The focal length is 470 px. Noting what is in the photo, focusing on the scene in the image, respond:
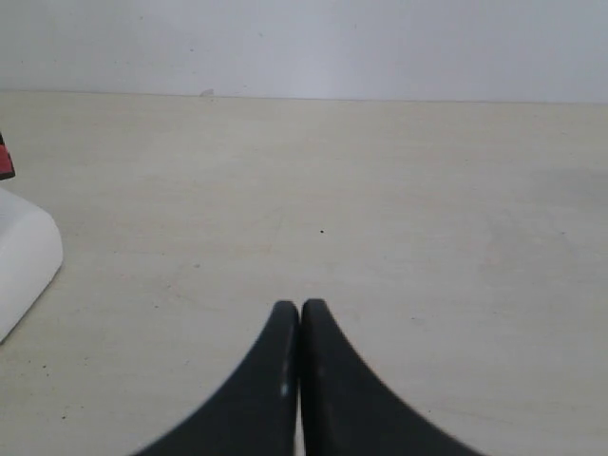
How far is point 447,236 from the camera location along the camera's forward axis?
434mm

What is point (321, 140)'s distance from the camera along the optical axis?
0.60m

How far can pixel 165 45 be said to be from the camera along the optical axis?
68.8cm

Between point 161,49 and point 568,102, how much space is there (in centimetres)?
58.8

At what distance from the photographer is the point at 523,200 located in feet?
1.57

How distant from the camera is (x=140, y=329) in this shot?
0.35 metres

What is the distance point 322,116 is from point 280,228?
265 millimetres

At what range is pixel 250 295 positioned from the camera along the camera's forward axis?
1.230 feet

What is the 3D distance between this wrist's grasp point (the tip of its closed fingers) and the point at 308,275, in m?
0.27

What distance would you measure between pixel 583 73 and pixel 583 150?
0.443ft

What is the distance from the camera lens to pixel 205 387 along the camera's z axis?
1.015 feet

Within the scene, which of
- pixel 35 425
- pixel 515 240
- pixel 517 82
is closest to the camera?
pixel 35 425

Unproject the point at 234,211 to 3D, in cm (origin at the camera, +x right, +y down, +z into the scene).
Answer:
(-7.0, 0.3, 47.4)

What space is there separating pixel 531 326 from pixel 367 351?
124 millimetres

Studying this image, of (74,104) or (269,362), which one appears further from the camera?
(74,104)

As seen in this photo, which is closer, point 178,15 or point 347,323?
point 347,323

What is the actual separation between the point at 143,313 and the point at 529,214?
0.36 m

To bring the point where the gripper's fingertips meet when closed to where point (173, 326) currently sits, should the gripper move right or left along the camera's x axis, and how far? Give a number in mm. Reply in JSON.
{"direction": "left", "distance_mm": 96}

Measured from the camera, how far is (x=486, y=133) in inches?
23.93

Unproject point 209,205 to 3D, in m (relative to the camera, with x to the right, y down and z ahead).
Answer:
(-0.096, -0.003, 0.482)

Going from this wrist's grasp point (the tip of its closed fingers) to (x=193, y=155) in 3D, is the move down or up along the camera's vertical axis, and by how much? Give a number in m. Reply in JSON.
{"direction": "up", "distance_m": 0.097}

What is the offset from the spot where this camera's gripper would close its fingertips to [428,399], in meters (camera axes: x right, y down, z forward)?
(0.080, 0.089, 0.179)

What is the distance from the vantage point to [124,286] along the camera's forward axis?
387mm

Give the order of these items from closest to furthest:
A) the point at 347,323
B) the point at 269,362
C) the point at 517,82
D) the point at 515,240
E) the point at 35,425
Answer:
the point at 269,362 < the point at 35,425 < the point at 347,323 < the point at 515,240 < the point at 517,82

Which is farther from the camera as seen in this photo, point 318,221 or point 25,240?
point 318,221

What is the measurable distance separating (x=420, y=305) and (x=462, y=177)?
20.8cm

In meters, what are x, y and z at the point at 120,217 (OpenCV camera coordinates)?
(-0.181, 0.009, 0.467)
